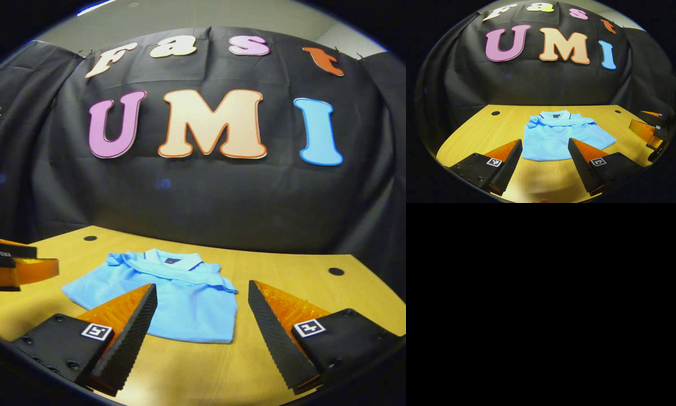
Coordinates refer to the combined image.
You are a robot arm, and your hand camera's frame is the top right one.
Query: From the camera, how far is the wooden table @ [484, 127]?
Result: roughly 0.344 m
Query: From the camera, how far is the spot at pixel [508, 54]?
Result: roughly 0.454 m
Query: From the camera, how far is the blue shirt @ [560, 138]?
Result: roughly 0.296 m
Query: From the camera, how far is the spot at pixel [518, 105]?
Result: roughly 0.601 m
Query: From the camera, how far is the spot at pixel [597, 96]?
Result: roughly 0.582 m
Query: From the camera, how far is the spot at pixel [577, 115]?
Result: roughly 0.445 m
